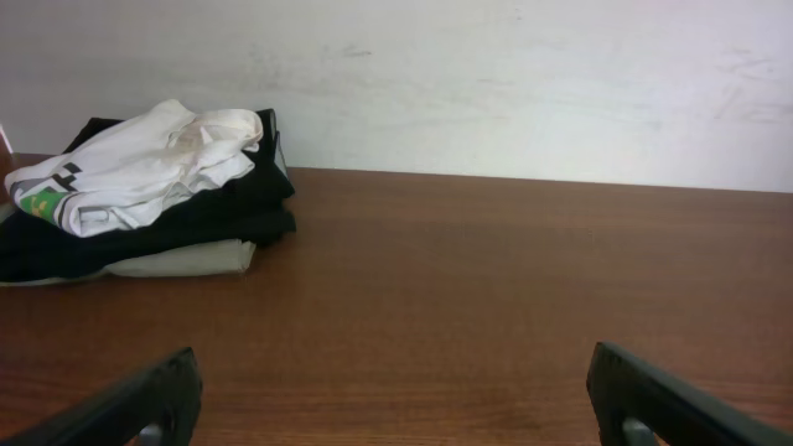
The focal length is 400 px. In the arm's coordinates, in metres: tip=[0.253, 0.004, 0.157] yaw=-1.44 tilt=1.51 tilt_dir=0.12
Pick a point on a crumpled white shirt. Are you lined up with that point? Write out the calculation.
Crumpled white shirt: at (136, 174)
Where the gripper would land, going straight down: below the image
Gap right in the image ≈ -0.267 m
Gap up in the image ≈ 0.324 m
Image right, in the arm's axes = (cos(yaw), sin(yaw)) = (cos(-1.44), sin(-1.44)) = (0.130, -0.991)
Image up, in the arm's axes = (-sin(yaw), cos(yaw)) = (0.991, 0.130)
Move = gap right × image right + gap up × image up = -0.267 × (0.130, -0.991) + 0.324 × (0.991, 0.130) = (0.286, 0.307) m
New position = tip + move = (0.253, 0.004) + (0.286, 0.307) = (0.539, 0.311) m
Distance to move = √(0.286² + 0.307²) = 0.420 m
Lined up (within 0.02 m)? 0.420 ≥ 0.02, so no
